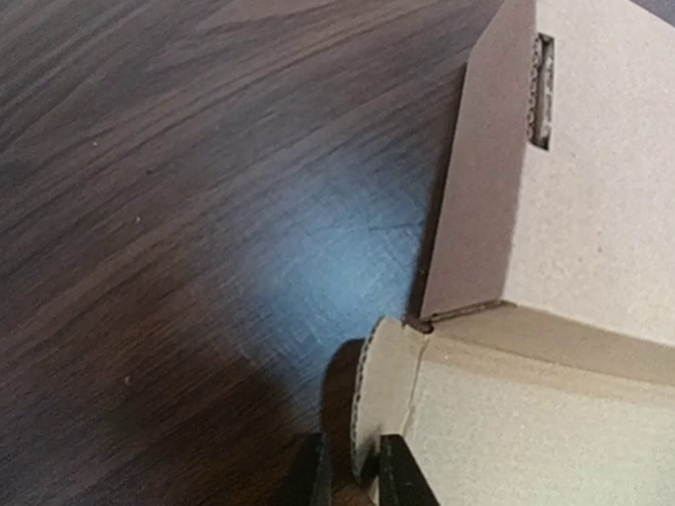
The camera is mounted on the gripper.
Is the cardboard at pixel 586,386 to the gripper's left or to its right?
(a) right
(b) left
(a) right
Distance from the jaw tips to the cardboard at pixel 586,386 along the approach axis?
2.3 centimeters
